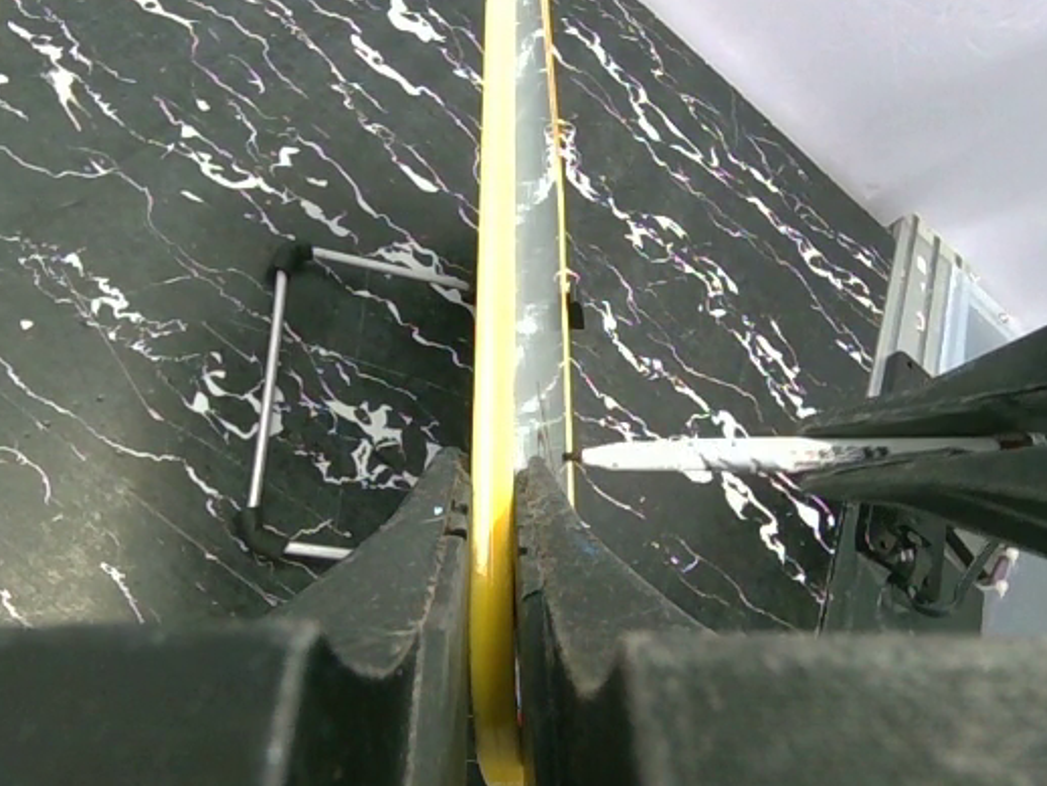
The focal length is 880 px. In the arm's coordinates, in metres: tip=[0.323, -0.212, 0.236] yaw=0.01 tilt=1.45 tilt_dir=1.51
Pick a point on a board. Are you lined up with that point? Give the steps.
Board: pixel (518, 271)
Spot straight below the gripper: (491, 470)
Offset right in the image ~ -0.006 m, after correcting for the viewing angle (in raw pixels, the point is right of the landing spot)
Offset up in the image ~ 0.028 m
Image right, in the arm's axes = (cos(yaw), sin(yaw)) = (cos(0.01), sin(0.01)) = (1.000, 0.010)
Image up, in the arm's axes = (-sin(yaw), cos(yaw)) = (-0.010, 1.000)
Move = offset right * image right + offset up * image up = -0.006 * (1.000, 0.010) + 0.028 * (-0.010, 1.000) = (-0.006, 0.028) m
New position = tip + move = (0.323, -0.212) + (-0.006, 0.028) = (0.317, -0.184) m
Distance to move = sqrt((-0.006)**2 + 0.028**2) = 0.029 m
Lined up (within 0.02 m)? 0.029 >= 0.02, so no
